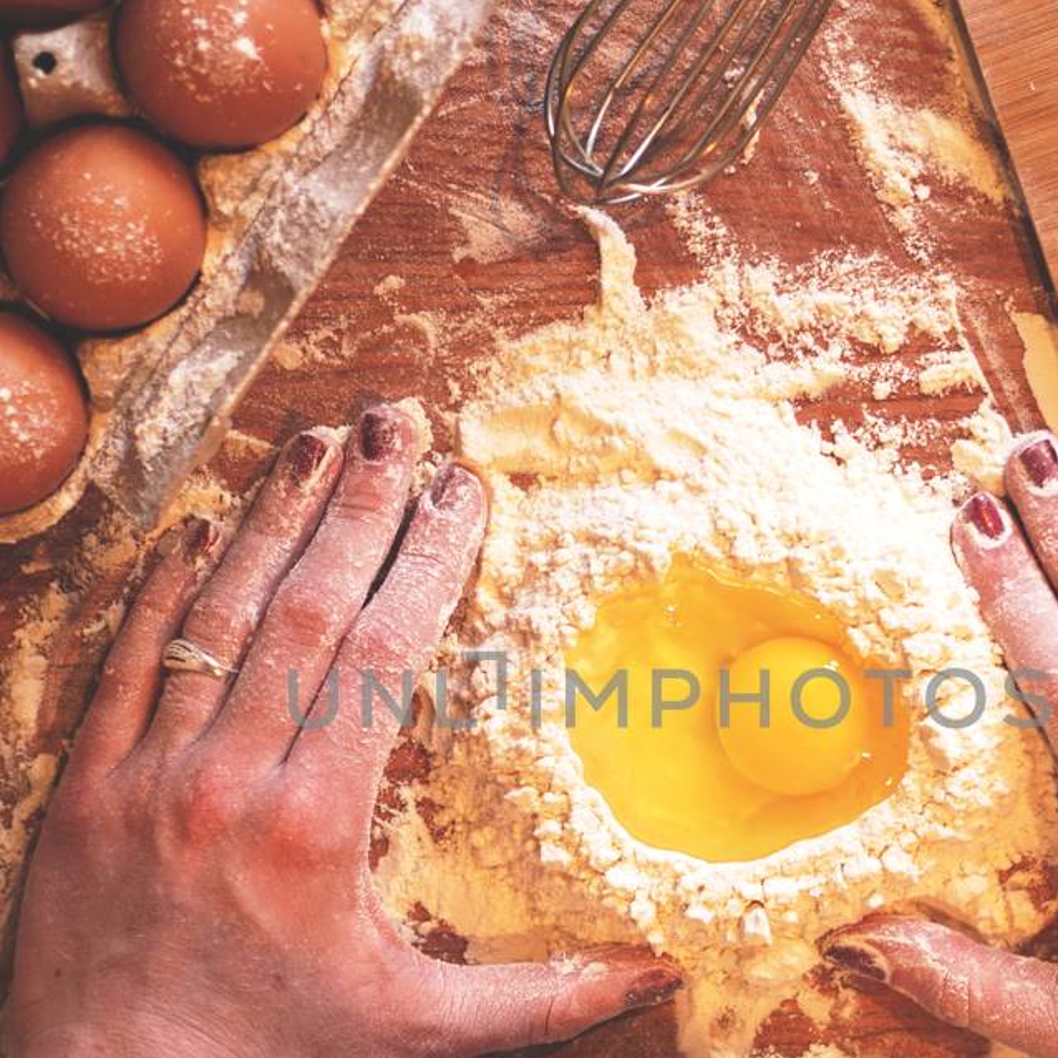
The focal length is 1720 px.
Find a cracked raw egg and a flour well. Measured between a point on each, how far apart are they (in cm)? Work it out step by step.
Cracked raw egg: at (728, 717), depth ~ 41.3 cm
Flour well: at (730, 504), depth ~ 39.9 cm
Difference in the image plane ~ 4.9 cm
Depth difference = 41.3 - 39.9 = 1.4 cm
Distance = sqrt(difference in the image plane**2 + depth difference**2) = sqrt(4.9**2 + 1.4**2) = 5.1 cm
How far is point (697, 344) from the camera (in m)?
0.416
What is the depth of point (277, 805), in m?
0.389
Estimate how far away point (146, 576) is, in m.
0.415
